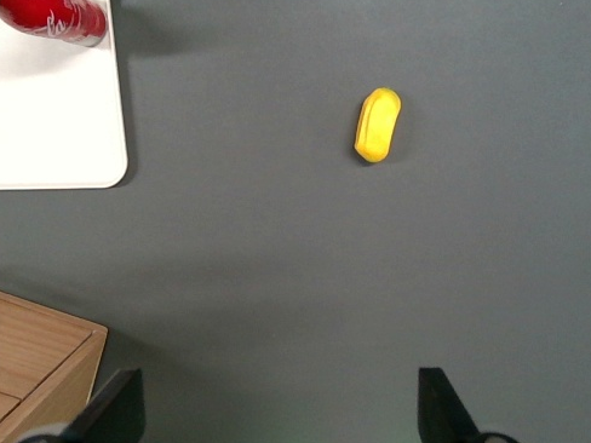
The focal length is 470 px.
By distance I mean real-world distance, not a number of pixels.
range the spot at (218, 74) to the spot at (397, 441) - 55cm.
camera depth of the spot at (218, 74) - 54cm.
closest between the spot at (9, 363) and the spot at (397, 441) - The spot at (9, 363).
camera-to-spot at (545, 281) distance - 59cm.
